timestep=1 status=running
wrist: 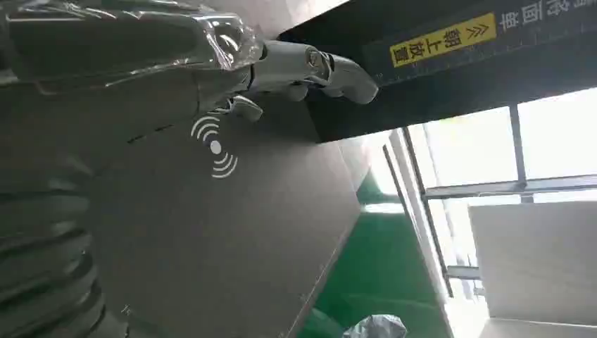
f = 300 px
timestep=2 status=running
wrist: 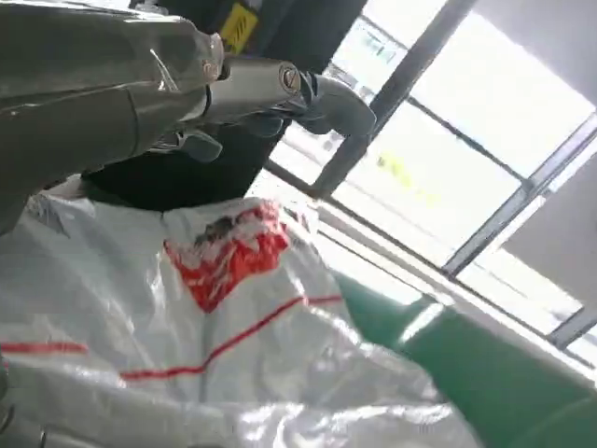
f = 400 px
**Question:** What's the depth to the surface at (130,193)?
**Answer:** approximately 38.0 cm

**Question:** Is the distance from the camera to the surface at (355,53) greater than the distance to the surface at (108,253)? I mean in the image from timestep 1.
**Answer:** yes

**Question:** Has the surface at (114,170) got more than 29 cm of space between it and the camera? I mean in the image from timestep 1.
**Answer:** no

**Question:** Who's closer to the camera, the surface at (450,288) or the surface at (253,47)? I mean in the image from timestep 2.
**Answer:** the surface at (253,47)

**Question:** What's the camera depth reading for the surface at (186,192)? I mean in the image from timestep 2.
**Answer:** approximately 37.5 cm

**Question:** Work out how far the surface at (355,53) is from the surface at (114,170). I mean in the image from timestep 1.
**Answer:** approximately 25.8 cm

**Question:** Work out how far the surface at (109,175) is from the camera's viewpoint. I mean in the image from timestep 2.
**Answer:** approximately 37.6 cm

